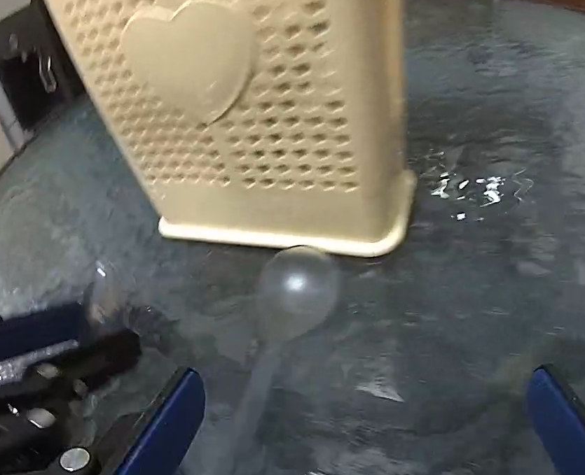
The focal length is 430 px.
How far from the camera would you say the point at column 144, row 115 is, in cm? Somewhere near 17.5 cm.
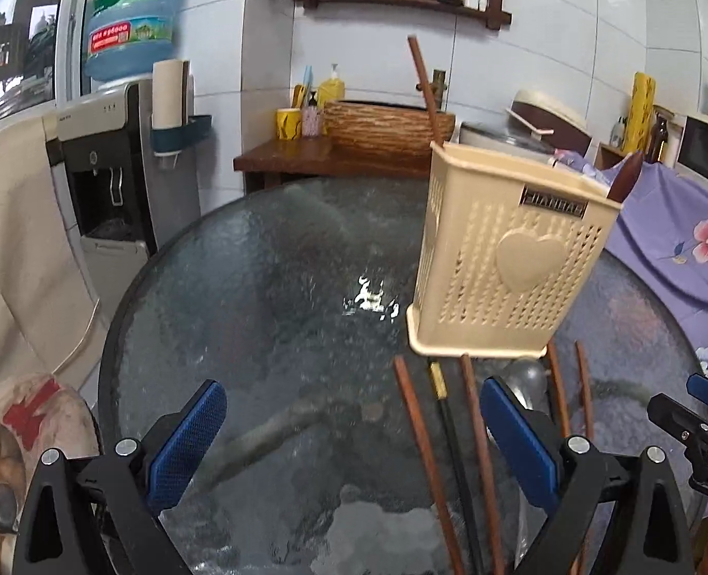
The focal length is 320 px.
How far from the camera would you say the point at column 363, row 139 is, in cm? Somewhere near 74.8 cm.
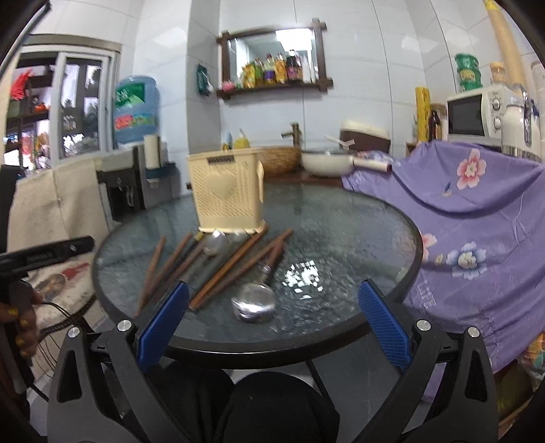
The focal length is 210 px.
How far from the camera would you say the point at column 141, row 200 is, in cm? Somewhere near 93.9 cm.
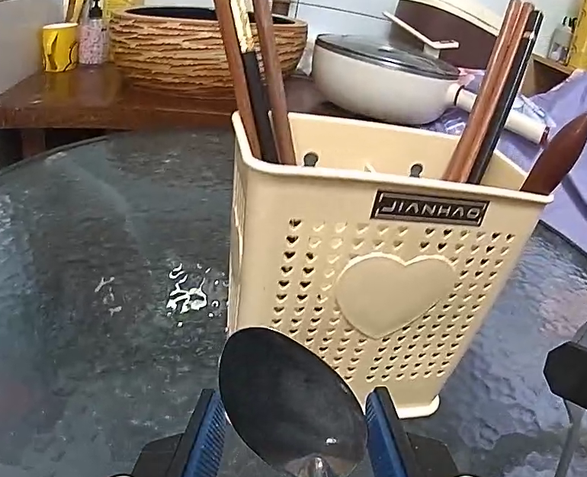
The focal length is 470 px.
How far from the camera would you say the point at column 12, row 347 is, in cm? Somewhere near 26.2 cm.
